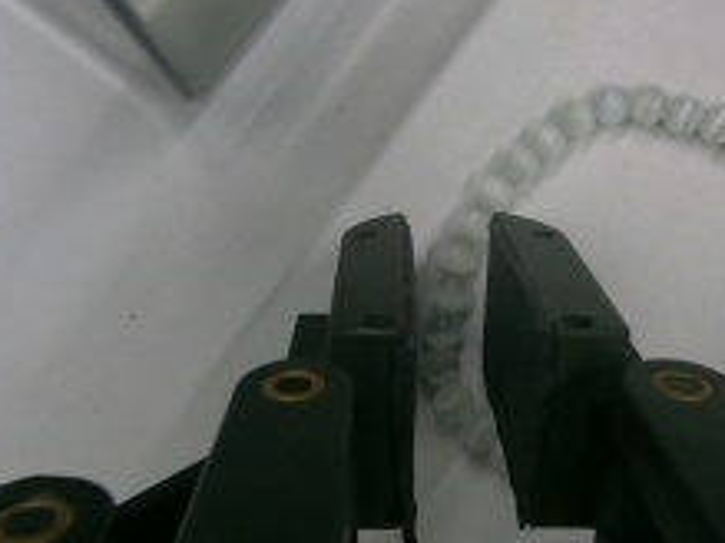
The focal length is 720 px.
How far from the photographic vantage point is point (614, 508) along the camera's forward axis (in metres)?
0.07

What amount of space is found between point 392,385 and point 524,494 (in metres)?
0.02

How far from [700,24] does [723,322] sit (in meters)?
0.05

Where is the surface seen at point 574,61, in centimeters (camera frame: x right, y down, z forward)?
(3.5, -3.4, 11.7)

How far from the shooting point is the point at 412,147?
4.58 inches

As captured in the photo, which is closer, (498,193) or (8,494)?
(8,494)

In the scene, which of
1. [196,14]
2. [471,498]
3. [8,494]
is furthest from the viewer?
[471,498]

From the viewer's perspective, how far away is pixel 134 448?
0.369 feet

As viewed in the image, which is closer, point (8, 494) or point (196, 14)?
point (8, 494)

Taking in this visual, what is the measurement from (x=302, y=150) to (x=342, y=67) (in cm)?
1.5

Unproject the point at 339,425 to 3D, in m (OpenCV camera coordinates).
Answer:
(-0.002, 0.015, 0.068)

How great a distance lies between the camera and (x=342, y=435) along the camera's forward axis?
6.6 centimetres

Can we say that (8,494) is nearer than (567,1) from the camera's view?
Yes

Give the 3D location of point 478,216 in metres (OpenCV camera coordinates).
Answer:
(0.019, -0.009, 0.114)

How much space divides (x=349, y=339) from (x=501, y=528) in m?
0.05

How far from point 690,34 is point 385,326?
0.08 metres

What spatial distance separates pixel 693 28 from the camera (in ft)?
0.38

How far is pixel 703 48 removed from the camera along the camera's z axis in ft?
0.38

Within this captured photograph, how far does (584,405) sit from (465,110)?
0.06m

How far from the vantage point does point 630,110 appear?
0.11 metres

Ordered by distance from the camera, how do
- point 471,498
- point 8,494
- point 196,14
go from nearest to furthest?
1. point 8,494
2. point 196,14
3. point 471,498

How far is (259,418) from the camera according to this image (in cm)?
6.9

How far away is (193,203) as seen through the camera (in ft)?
0.38
